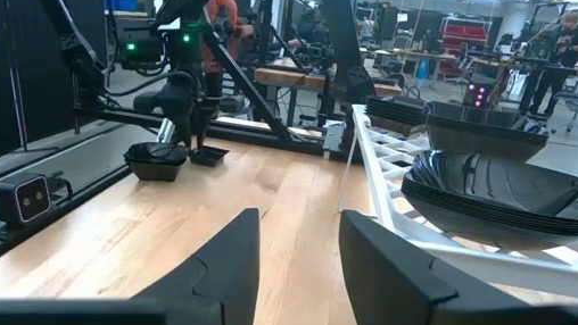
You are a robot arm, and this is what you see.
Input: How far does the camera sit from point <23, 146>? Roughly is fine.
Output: About 240 cm
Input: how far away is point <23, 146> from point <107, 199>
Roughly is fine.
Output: About 248 cm
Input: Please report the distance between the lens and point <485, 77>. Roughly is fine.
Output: About 431 cm
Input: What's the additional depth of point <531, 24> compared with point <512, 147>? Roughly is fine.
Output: About 387 cm
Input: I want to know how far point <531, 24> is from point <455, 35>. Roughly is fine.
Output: About 78 cm
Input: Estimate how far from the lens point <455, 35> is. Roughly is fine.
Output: About 425 cm
